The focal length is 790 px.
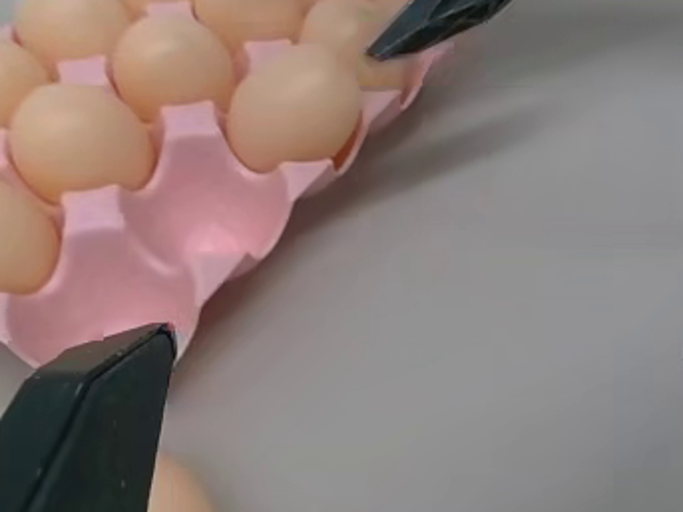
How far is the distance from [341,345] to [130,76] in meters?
0.109

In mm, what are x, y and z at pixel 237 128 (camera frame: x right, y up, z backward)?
(-32, 40, -250)

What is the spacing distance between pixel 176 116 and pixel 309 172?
0.047 metres

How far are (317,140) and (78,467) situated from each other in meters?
0.186

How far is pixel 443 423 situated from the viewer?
217 mm

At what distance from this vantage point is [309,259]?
0.260 m

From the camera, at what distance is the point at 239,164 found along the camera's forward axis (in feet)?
0.832

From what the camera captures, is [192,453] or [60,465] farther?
[192,453]

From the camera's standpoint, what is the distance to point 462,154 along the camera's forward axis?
0.299 meters

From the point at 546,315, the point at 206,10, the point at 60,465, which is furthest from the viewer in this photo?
the point at 206,10

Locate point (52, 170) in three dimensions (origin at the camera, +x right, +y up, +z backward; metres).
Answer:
(-0.082, 0.024, -0.228)

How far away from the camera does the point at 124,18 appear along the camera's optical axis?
0.942ft

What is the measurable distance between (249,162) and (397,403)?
89 mm

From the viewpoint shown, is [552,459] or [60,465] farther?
[552,459]

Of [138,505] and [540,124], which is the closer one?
[138,505]

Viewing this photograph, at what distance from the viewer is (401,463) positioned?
0.208 m

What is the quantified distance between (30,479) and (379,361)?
172mm

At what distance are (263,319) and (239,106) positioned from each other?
6.7 cm

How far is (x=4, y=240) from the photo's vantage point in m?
0.212

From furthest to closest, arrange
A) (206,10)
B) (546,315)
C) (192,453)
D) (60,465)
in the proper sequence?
(206,10) → (546,315) → (192,453) → (60,465)

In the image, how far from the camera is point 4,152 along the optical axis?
0.769 ft

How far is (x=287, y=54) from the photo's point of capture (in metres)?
0.257

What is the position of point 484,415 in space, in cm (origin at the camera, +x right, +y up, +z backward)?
(4.1, -4.5, -21.9)
